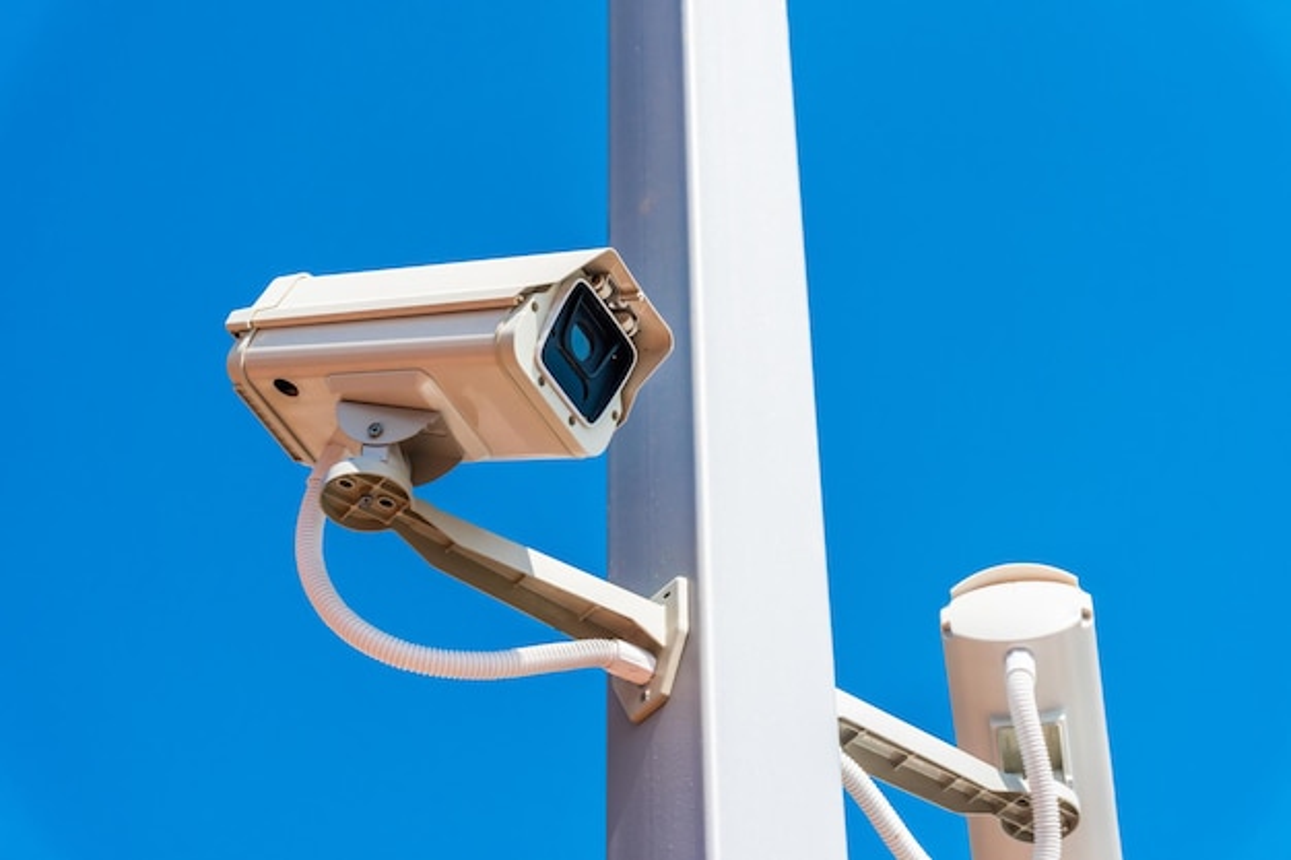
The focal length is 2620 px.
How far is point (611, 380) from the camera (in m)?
1.861
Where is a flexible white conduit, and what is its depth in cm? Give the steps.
Position in the image: (440, 658)
Edges: (295, 559), (642, 683)
Size in the image = sqrt((642 - 295)**2 + (683 - 559)**2) = 368 px
Actual size ~ 25.2 cm
Depth = focal length * actual size / size in the image = 2620 * 25.2 / 368 = 179.4 cm
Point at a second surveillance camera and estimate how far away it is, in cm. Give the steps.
Position in the image: (454, 355)
Edges: (232, 364), (669, 347)
Size in the image = sqrt((669 - 232)**2 + (364 - 347)**2) = 437 px
Actual size ~ 30.5 cm
Depth = focal length * actual size / size in the image = 2620 * 30.5 / 437 = 182.9 cm
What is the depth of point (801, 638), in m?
1.938
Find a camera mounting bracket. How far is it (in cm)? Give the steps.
Position in the image: (495, 553)
Edges: (339, 425), (677, 669)
Size in the image = sqrt((677 - 339)**2 + (669 - 425)**2) = 417 px
Actual size ~ 29.5 cm
Depth = focal length * actual size / size in the image = 2620 * 29.5 / 417 = 185.3 cm
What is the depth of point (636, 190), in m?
2.143
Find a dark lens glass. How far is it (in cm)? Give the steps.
Position in the image: (588, 353)
Edges: (580, 281), (594, 419)
Size in the image = sqrt((594 - 580)**2 + (419 - 281)**2) = 139 px
Actual size ~ 9.7 cm
Depth = focal length * actual size / size in the image = 2620 * 9.7 / 139 = 182.8 cm
